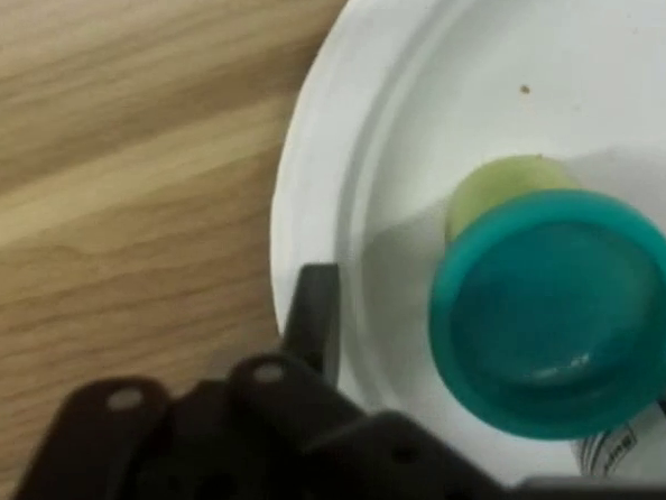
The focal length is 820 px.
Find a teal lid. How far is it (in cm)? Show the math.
Pixel: (558, 315)
Edges: (481, 420), (616, 199)
Apparent span = √((616 - 481)² + (420 - 199)²) = 259 px
Real span ≈ 5.1 cm
Depth = focal length · real span / apparent span = 820 · 5.1 / 259 = 16.1 cm
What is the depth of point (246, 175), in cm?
20.2
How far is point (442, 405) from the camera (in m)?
0.221
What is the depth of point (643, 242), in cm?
15.1
